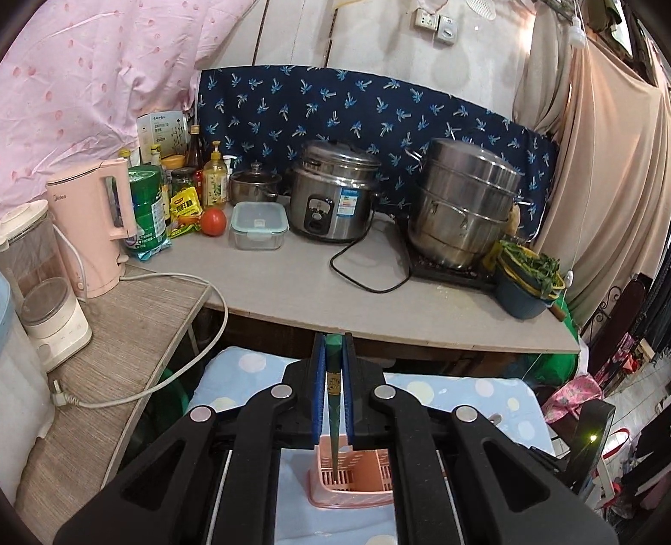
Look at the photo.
what is distance of the spot at pixel (177, 106) to the camera
Use inches. Number only. Answer: 28
what is distance of the spot at pixel (325, 203) to the camera
Use inches. Number only. Answer: 26
what is distance of the spot at pixel (469, 242) to the camera
Use inches. Number only. Answer: 24
what is distance of the spot at pixel (443, 217) to the camera
Use inches. Number only. Answer: 24
what is distance of the spot at pixel (272, 341) to the camera
Use inches. Number only. Answer: 24
what is distance of the spot at pixel (407, 127) to the camera
Use inches. Number only. Answer: 31
Depth estimate for the spot at pixel (420, 106), please. Use inches. Number only. Answer: 29
Work out how far the spot at pixel (420, 106) is from the spot at pixel (272, 341). Use inches. Number only. Answer: 34
